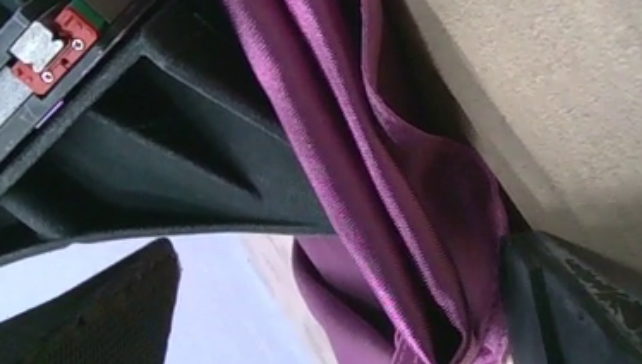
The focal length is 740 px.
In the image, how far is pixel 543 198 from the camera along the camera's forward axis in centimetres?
13.6

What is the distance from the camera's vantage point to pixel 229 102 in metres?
0.16

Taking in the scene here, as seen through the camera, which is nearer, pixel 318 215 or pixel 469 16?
pixel 469 16

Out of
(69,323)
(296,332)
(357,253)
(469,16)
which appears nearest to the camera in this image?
(69,323)

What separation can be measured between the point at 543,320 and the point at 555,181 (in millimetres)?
24

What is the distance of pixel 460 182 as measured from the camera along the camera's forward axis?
147 mm

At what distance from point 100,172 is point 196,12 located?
4.7cm

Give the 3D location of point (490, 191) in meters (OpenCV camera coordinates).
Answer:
(0.035, 0.002, 0.149)

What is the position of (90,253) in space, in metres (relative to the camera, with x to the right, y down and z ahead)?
(-0.195, 0.060, 0.658)

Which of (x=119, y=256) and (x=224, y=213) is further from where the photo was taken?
(x=119, y=256)

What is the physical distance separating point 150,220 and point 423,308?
0.07 meters

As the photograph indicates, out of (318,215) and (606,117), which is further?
(318,215)

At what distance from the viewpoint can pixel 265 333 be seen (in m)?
0.65

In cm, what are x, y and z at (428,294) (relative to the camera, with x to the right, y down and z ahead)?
(2.3, 2.3, 15.4)

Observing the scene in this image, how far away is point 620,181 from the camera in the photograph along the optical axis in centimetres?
11.2

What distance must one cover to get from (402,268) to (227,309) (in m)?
0.52

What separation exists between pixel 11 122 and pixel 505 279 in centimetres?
10.5

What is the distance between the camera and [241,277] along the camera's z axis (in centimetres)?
66.4

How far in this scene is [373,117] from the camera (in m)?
0.14

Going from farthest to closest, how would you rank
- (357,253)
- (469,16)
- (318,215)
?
1. (318,215)
2. (357,253)
3. (469,16)

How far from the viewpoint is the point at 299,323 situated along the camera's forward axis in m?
0.55

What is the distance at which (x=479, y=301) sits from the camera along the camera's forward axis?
153mm

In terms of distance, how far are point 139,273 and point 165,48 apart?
0.154 feet
